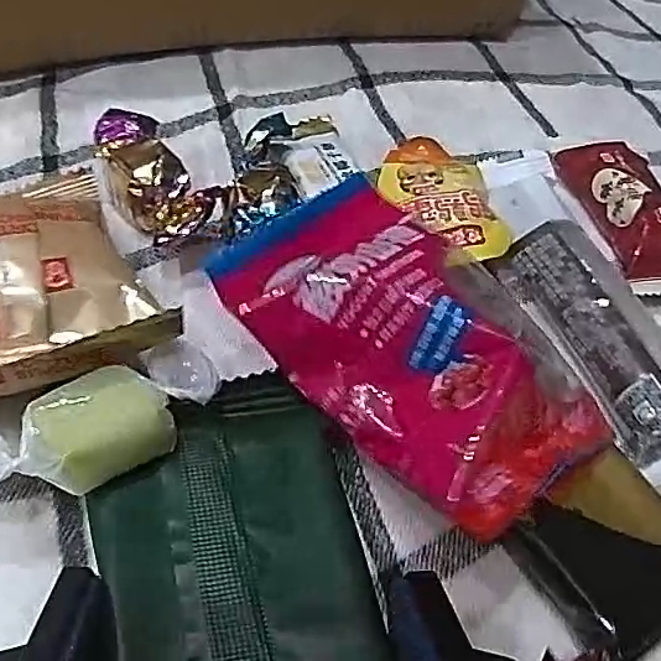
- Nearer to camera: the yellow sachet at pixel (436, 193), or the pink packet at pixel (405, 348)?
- the pink packet
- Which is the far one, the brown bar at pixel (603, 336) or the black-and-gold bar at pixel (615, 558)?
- the brown bar
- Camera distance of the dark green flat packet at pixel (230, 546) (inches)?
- ~4.9 inches
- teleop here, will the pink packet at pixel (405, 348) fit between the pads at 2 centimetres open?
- no
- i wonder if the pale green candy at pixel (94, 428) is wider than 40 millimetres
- no
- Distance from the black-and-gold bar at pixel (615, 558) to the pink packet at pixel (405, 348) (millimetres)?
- ~59 millimetres
